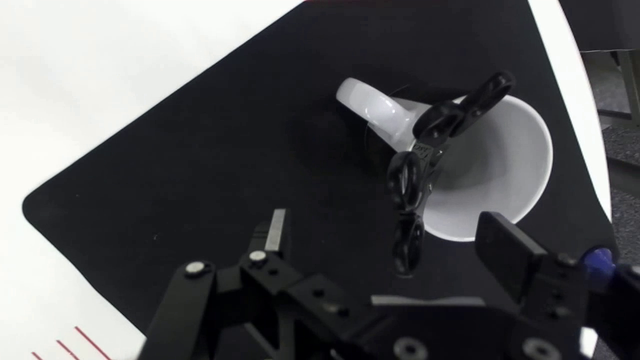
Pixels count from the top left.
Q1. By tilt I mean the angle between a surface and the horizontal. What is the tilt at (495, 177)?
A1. roughly 89 deg

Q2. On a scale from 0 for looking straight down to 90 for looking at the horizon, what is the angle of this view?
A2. roughly 19 deg

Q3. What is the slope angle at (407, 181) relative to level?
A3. roughly 29 deg

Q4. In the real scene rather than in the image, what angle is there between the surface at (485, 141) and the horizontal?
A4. roughly 81 deg

